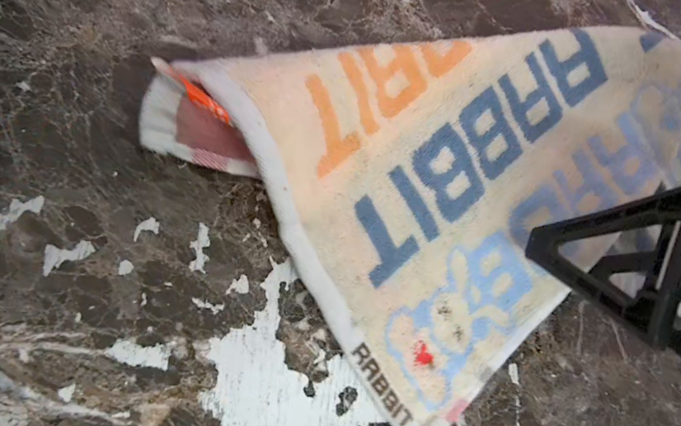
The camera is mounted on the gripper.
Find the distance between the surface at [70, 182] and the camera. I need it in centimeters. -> It's about 21.6 cm away.
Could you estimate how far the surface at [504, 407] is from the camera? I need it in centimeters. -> The surface at [504, 407] sits about 31.3 cm away.
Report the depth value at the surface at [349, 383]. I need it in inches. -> I'd say 10.4 in.
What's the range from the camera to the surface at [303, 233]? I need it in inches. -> It's roughly 10.2 in from the lens.
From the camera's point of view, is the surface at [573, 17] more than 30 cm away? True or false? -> true
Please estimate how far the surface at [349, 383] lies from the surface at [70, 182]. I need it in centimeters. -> I'd say 15.1 cm.
